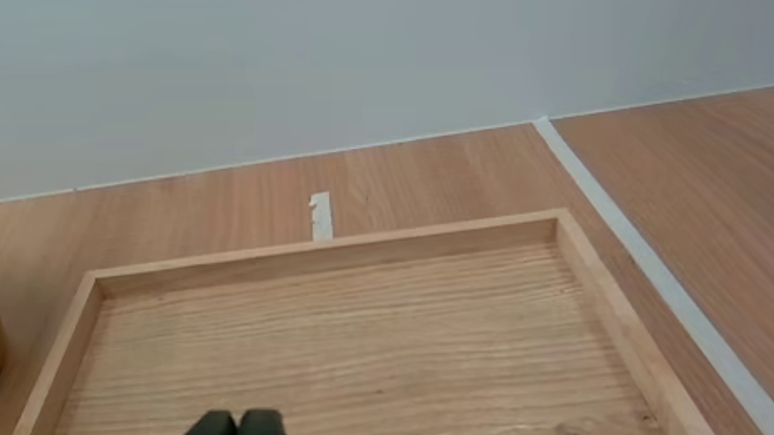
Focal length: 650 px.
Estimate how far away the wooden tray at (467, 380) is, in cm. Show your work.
Actual size: about 26.0 cm
Edge pixels: (19, 422), (663, 356)
Apparent size = sqrt((663 - 19)^2 + (422 - 356)^2) = 647 px
Depth = focal length * actual size / apparent size = 650 * 26.0 / 647 = 26.1 cm
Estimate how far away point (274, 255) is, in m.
0.342
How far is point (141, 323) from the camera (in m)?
0.334
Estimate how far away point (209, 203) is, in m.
0.448
